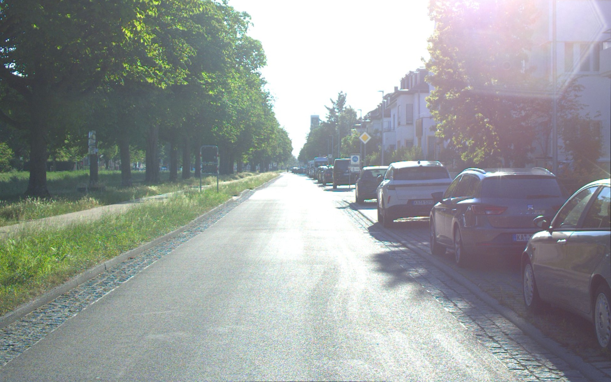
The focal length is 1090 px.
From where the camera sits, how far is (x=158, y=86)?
1852 inches

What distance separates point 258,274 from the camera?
568 inches

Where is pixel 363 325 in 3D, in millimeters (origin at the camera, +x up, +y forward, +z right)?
(-1276, 10108, 560)

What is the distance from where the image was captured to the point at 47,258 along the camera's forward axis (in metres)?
13.8

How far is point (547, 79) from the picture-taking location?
114 ft

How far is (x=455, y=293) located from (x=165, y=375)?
5839 millimetres

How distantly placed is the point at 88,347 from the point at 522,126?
33910 millimetres

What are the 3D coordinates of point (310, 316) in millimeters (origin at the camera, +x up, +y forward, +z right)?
(-1252, 10612, 67)

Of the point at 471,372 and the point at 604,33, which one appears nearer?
the point at 471,372

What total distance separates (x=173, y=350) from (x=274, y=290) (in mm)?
4154

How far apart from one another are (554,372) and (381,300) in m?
4.12

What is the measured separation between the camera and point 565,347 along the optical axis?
29.6ft

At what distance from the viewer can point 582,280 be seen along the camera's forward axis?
922cm

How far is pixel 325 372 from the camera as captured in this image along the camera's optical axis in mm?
7777

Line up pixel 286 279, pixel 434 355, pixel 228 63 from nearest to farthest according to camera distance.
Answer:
pixel 434 355 < pixel 286 279 < pixel 228 63

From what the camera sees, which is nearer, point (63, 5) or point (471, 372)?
point (471, 372)

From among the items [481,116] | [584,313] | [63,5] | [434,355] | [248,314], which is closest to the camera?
[434,355]

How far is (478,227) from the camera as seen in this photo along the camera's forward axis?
1525 cm

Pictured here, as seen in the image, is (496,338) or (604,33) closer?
(496,338)

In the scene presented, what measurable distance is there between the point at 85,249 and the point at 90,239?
78.4 inches

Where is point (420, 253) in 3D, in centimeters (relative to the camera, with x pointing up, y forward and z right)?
(-113, 1872, 200)

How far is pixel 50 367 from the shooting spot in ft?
26.6

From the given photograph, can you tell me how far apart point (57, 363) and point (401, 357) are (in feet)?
8.59
